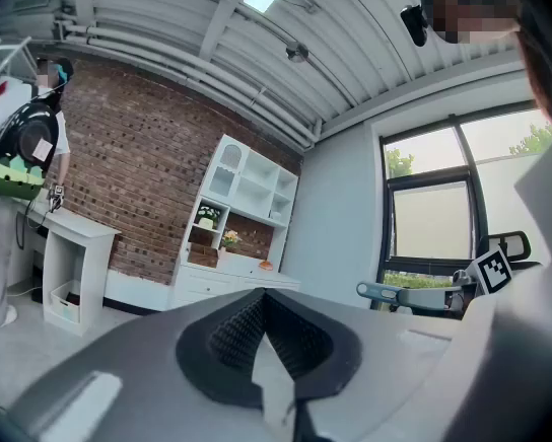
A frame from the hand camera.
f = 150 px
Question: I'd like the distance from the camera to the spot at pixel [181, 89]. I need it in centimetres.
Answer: 126.7 centimetres from the camera.

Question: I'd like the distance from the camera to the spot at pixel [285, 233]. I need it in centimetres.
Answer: 174.3 centimetres from the camera.

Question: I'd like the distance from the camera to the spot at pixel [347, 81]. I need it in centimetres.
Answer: 136.0 centimetres from the camera.

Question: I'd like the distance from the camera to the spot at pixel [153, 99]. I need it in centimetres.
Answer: 109.1 centimetres from the camera.

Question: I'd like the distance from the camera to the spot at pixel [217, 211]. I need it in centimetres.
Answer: 133.5 centimetres from the camera.

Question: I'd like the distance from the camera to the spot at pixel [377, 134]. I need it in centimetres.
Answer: 167.4 centimetres from the camera.

